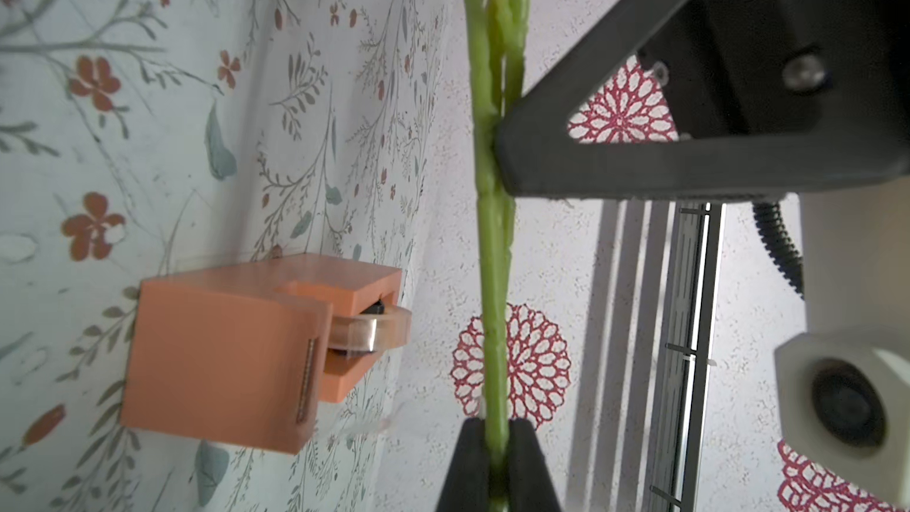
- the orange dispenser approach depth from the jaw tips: 0.027 m
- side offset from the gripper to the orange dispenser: Left 0.084 m
